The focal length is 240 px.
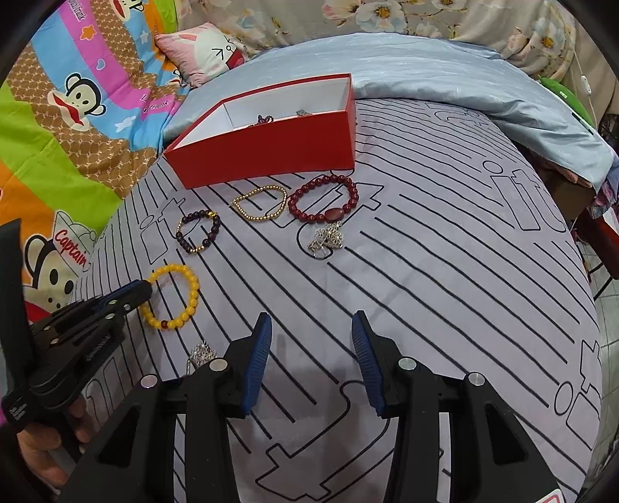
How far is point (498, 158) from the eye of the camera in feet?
0.668

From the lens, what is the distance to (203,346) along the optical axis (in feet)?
0.533

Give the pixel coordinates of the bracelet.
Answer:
[172,296]

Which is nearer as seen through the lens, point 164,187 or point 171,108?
point 164,187

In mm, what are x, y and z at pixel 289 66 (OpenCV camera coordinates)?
(-60, -540, 506)

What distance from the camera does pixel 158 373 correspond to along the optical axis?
154mm

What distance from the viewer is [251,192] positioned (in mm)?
241

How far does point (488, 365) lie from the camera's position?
0.110 m

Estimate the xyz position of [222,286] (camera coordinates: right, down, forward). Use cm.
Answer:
(-7.4, 2.1, 19.0)

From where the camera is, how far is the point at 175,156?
24.1 centimetres

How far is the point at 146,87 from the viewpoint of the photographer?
0.477 metres

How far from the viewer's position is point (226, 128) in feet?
1.189

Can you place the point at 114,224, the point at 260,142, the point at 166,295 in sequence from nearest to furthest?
the point at 166,295 → the point at 260,142 → the point at 114,224

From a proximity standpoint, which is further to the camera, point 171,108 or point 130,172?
point 171,108

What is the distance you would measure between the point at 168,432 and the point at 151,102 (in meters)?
0.842

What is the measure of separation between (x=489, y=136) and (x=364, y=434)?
0.378 metres

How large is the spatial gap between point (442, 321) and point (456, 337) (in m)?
0.015

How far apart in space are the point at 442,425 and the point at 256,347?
11.7cm
